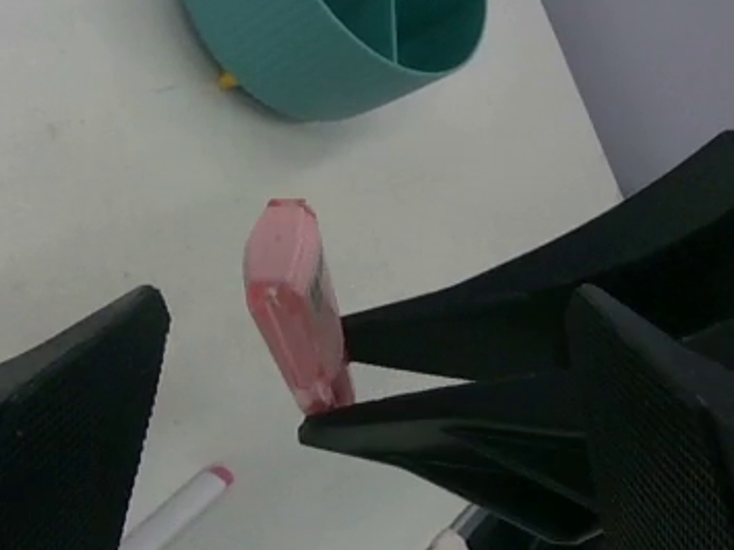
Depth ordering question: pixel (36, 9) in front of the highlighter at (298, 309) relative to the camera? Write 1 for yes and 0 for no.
0
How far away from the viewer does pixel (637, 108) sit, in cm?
~69.1 centimeters
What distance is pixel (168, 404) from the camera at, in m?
~0.353 meters
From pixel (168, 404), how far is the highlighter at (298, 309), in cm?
~20.8 centimeters
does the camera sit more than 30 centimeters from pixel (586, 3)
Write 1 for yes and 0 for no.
1
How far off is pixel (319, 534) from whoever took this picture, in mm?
~394 millimeters
